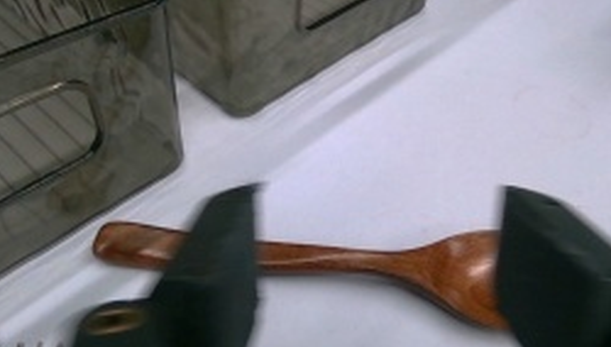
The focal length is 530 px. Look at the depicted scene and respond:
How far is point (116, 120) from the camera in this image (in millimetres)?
183

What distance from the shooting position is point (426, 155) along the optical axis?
9.57 inches

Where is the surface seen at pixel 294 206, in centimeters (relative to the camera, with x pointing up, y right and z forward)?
(-1.4, -0.4, 22.0)

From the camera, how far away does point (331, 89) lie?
269 mm

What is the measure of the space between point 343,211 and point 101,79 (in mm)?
104

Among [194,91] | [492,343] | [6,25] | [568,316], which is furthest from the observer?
[6,25]

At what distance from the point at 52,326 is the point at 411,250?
0.127 metres

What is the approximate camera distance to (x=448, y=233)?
215 millimetres

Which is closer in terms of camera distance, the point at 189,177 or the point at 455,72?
the point at 189,177

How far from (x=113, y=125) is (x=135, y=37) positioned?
0.032 meters

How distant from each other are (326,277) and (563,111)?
162mm

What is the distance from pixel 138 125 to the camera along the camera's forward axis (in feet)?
0.631

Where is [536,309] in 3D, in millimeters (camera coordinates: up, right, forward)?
(-22, 38, 84)

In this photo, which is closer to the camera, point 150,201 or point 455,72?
point 150,201

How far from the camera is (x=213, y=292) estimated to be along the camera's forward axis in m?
0.071

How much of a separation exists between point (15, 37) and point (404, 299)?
22.7cm

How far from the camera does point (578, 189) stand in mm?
235

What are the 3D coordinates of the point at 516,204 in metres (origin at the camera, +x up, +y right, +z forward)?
(-0.005, 0.037, 0.091)

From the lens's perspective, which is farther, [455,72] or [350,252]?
[455,72]

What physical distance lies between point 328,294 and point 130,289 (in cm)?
7.1

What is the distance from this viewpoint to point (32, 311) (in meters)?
0.183

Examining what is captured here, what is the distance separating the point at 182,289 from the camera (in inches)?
2.79

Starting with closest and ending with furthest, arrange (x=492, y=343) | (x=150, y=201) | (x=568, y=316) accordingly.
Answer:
(x=568, y=316), (x=492, y=343), (x=150, y=201)
